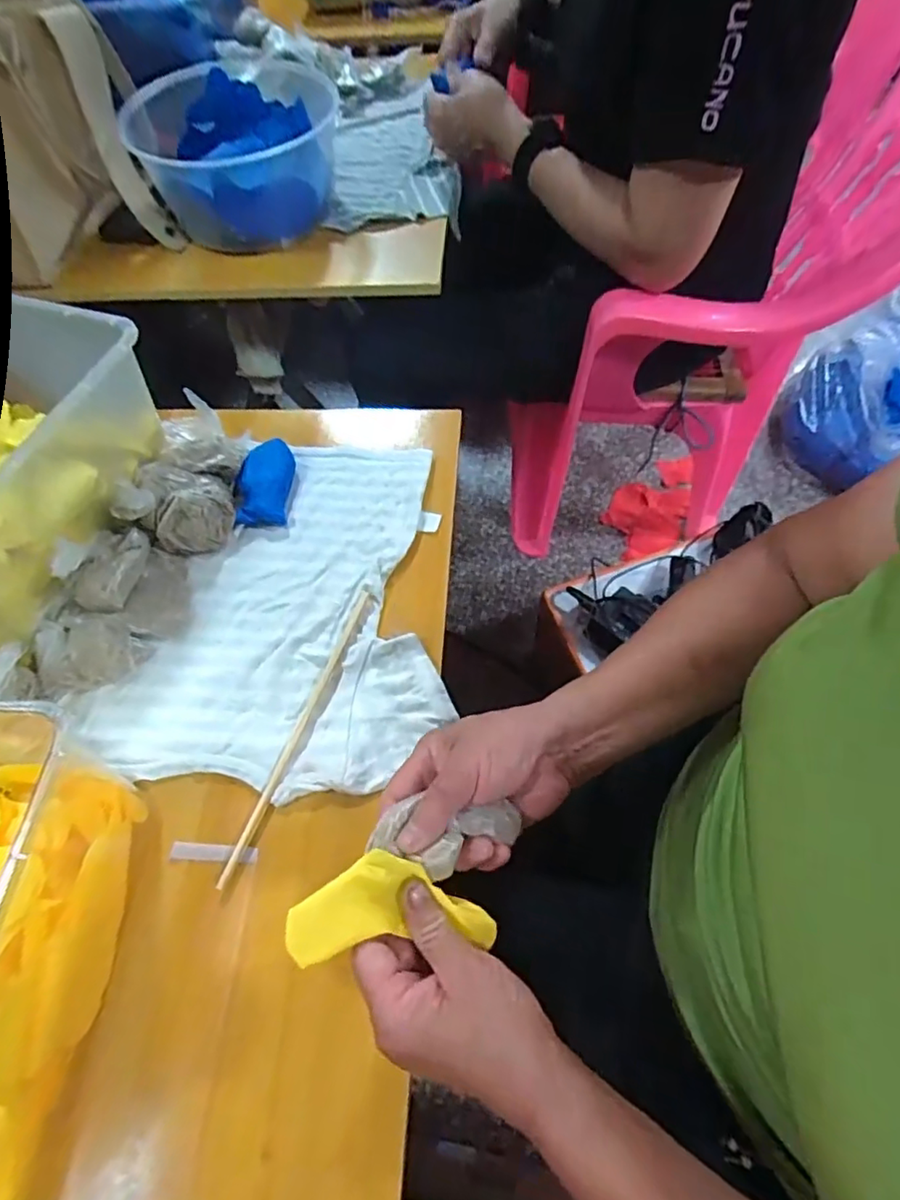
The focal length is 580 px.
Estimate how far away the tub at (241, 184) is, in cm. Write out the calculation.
Endpoints: (117, 119), (338, 119)
Real span ≈ 25.1 cm
Apparent span = 338 - 117 = 221 px
Depth = focal length * real span / apparent span = 580 * 25.1 / 221 = 65.9 cm
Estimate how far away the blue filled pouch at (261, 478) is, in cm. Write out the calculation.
Endpoints: (273, 439), (256, 528)
Real span ≈ 8.3 cm
Apparent span = sqrt((273 - 256)^2 + (528 - 439)^2) = 91 px
Depth = focal length * real span / apparent span = 580 * 8.3 / 91 = 52.9 cm
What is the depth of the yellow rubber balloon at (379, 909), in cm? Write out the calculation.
Endpoints: (284, 941), (494, 921)
Real span ≈ 11.2 cm
Apparent span = sqrt((494 - 284)^2 + (941 - 921)^2) = 211 px
Depth = focal length * real span / apparent span = 580 * 11.2 / 211 = 30.8 cm
